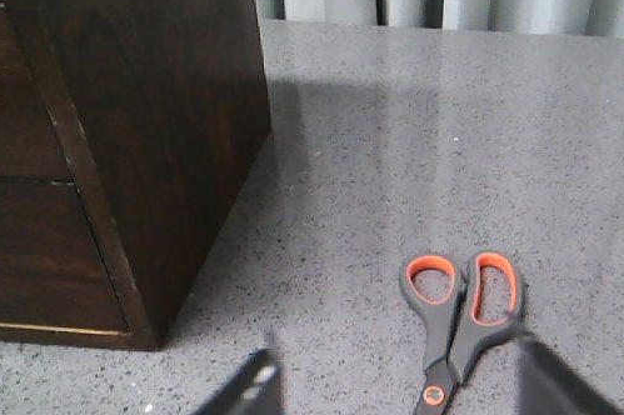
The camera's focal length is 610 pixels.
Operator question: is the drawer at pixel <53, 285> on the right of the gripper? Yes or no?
No

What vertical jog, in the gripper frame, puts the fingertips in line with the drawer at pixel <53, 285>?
Down by 71 mm

